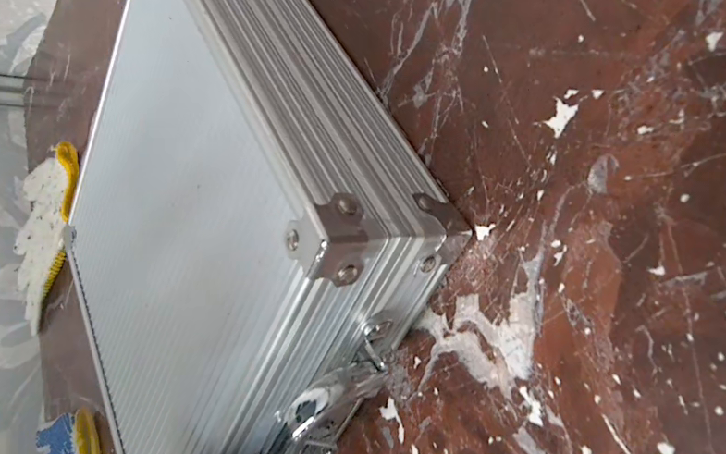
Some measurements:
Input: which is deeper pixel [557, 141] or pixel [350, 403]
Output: pixel [350, 403]
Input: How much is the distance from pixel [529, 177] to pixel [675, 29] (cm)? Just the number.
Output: 6.5
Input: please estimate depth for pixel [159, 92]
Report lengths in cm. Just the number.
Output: 30.1
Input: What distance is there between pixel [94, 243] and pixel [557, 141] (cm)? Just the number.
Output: 28.7
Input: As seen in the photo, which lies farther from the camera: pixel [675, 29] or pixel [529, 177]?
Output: pixel [529, 177]
